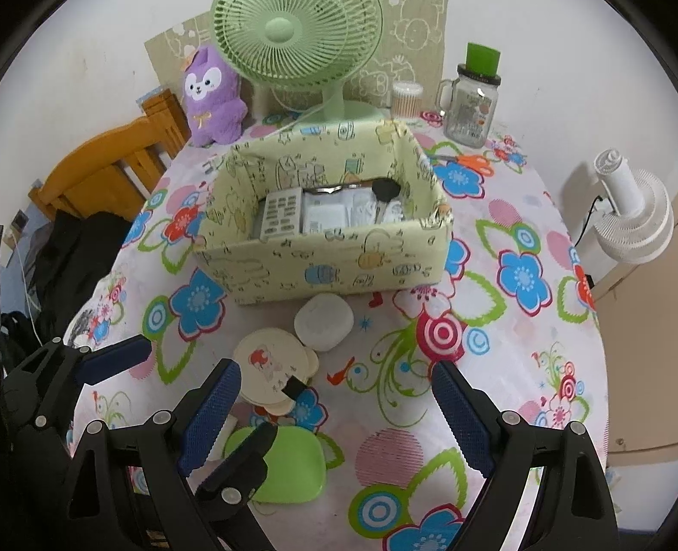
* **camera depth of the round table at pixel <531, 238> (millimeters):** 280
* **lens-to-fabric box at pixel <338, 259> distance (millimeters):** 195
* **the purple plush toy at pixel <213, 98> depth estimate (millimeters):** 364
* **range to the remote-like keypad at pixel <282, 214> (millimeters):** 281
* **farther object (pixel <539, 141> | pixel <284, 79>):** pixel <539, 141>
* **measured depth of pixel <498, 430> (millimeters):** 61
